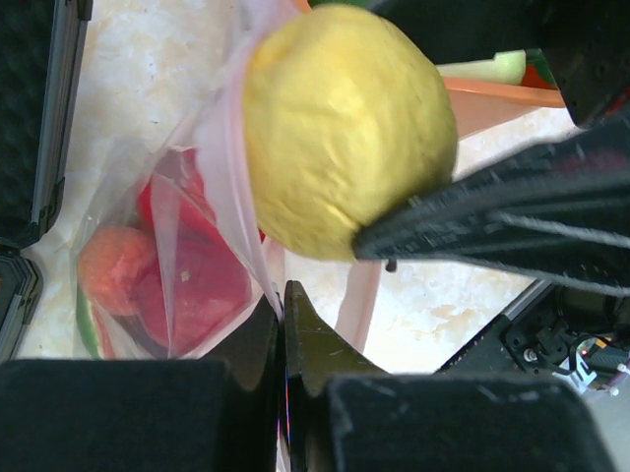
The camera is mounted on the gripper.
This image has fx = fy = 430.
how far pixel column 193, row 94 from pixel column 496, row 333
Give it in millimeters. Reply in plain English. Approximately 402 mm.
how far pixel column 524, row 79 from pixel column 161, row 447
Give it in millimeters. Reply in plain English. 372 mm or so.
Where along the depth axis is pixel column 259, row 79, counting from the camera, in millimeters? Reply in plain English. It's roughly 112 mm from the lens.
What is the distance between the camera and pixel column 161, row 447, in millimeters? Reply in plain English. 29 mm.
Is distance camera to pixel column 268, row 162 smaller than 70 mm? no
How far is pixel column 524, row 79 from me, looking through this camera, in millimeters? Reply in plain English. Estimated at 332 mm.
Is pixel column 193, row 94 in excess of 200 mm from the lens? yes
